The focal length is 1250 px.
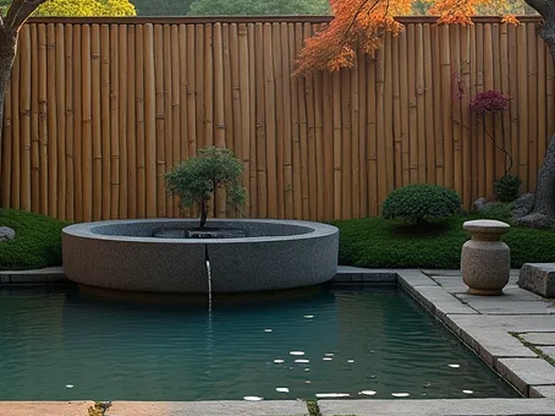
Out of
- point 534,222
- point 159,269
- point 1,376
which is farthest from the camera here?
point 534,222

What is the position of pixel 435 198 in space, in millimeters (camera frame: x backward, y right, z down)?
(-10972, 1384, -78)

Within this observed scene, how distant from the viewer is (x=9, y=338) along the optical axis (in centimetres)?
742

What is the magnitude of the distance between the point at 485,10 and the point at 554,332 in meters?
29.4

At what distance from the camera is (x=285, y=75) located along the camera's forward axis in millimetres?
12060

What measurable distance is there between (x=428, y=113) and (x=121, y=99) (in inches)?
115

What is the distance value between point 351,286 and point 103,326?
2.82m

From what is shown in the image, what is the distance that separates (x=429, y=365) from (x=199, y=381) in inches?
49.7

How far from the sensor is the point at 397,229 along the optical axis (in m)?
11.3

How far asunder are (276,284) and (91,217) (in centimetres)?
311

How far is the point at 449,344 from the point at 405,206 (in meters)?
3.87

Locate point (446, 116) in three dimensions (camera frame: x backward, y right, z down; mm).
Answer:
(-12067, 1621, -868)

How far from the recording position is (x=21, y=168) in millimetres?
11905

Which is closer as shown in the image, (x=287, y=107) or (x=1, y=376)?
(x=1, y=376)

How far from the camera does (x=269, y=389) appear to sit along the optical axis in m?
5.81

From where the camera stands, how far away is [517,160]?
12.1 metres

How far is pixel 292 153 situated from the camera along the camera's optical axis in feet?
39.4

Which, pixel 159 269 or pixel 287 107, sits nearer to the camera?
pixel 159 269

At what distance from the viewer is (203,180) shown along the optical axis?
10.2m

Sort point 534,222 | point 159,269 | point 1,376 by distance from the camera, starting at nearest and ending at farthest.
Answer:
1. point 1,376
2. point 159,269
3. point 534,222

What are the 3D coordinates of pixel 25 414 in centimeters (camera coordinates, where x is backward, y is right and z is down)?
(-495, -101, 82)

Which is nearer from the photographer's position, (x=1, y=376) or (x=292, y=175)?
(x=1, y=376)

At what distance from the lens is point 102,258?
31.0ft
